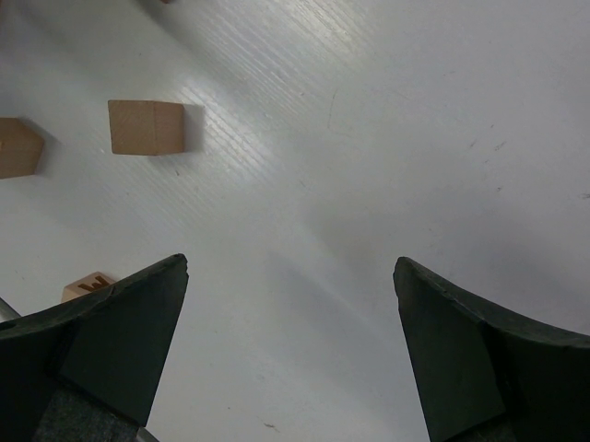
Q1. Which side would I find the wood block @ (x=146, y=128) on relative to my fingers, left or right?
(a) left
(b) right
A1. (a)

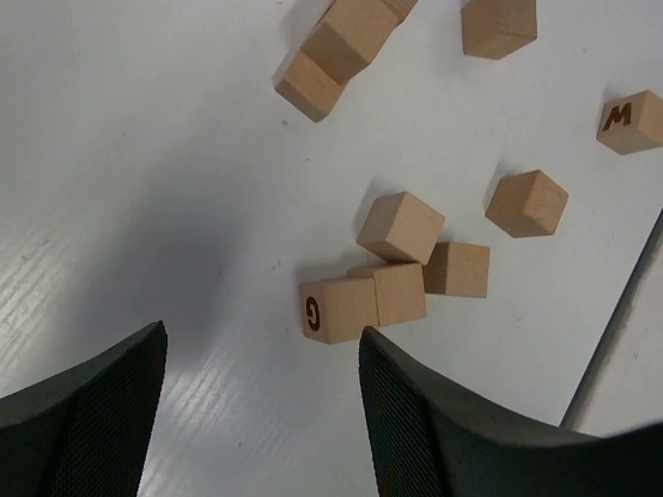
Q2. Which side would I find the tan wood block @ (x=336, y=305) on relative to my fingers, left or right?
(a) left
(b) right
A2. (b)

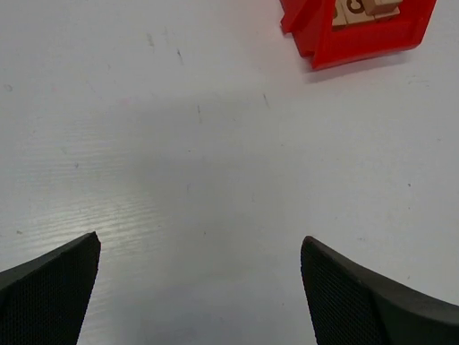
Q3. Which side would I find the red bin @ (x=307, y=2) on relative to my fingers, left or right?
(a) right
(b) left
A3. (a)

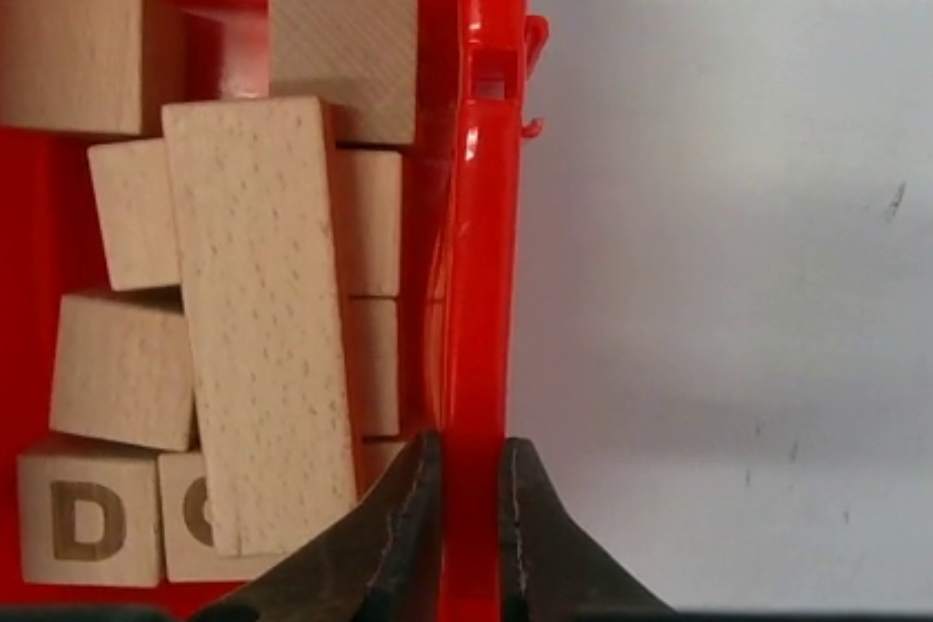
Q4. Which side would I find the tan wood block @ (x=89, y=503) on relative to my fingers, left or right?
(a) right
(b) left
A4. (b)

